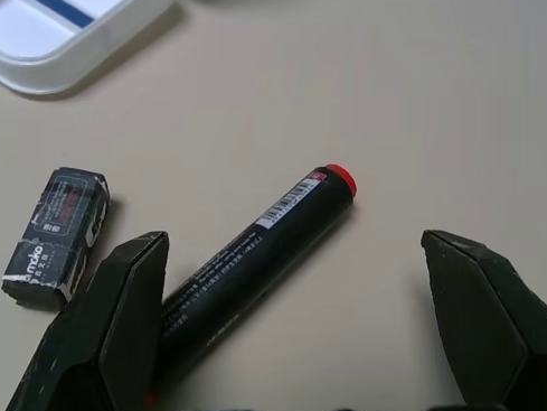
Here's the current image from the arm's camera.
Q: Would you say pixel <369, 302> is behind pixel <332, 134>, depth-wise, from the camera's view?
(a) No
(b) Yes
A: a
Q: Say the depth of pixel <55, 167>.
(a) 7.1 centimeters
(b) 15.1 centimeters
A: b
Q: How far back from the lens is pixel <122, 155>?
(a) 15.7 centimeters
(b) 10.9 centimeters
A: a
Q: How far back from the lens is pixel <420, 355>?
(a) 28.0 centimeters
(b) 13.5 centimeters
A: b
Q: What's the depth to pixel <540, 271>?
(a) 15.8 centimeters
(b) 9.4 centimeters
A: a
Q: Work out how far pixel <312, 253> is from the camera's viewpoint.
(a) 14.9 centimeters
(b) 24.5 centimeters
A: a
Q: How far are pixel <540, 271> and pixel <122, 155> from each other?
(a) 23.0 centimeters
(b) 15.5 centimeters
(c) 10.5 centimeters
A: b
